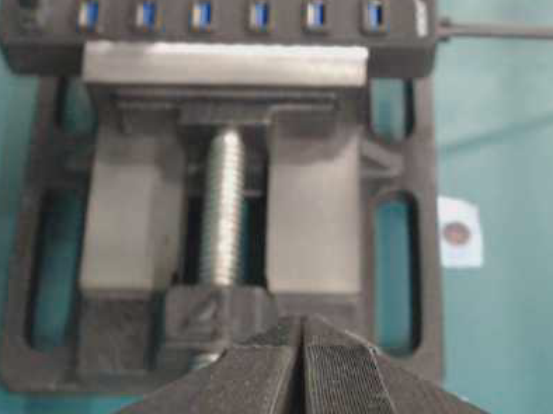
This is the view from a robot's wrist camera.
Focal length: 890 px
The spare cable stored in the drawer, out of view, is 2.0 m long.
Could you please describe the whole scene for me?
A vise with a dark frame and a threaded screw down its middle sits on a teal surface, with a black USB hub across the top of the view. A small white patch with a round brownish mark lies to the right, and the dark ribbed tips of a gripper reach in from the bottom.
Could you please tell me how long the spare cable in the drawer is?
It is 2.0 m long.
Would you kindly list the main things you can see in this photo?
I can see a vise, a black USB hub with a cable, a small white patch with a round mark, and the tips of a gripper.
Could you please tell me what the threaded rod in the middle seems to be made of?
It seems to be made of shiny metal, probably steel.
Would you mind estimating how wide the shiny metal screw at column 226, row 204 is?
0.013 m
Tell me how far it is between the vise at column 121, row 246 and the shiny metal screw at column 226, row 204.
0.039 m
